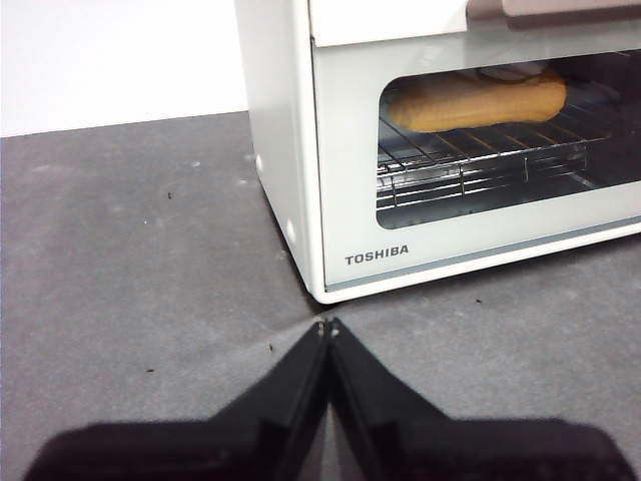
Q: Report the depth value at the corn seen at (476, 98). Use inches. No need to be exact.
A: 13
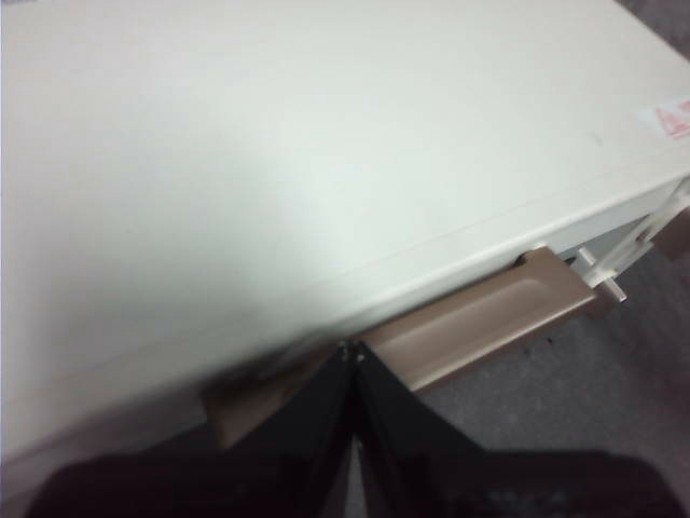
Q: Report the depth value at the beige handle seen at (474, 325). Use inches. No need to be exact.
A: 6
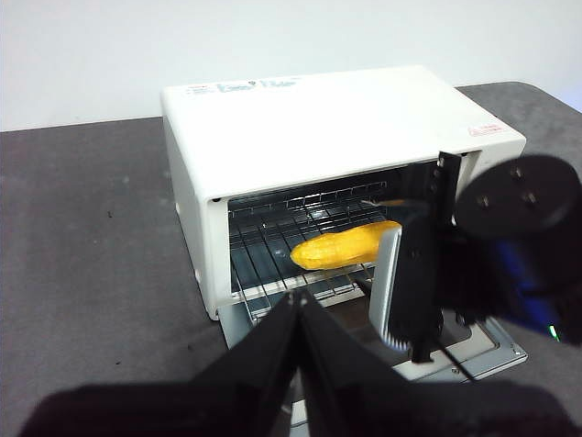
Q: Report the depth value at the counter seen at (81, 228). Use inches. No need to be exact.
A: 23
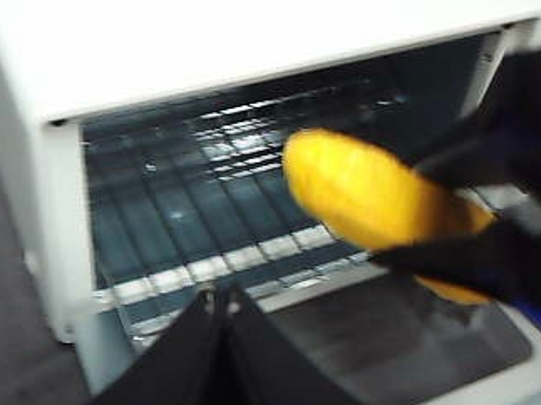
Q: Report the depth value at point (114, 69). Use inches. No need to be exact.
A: 14
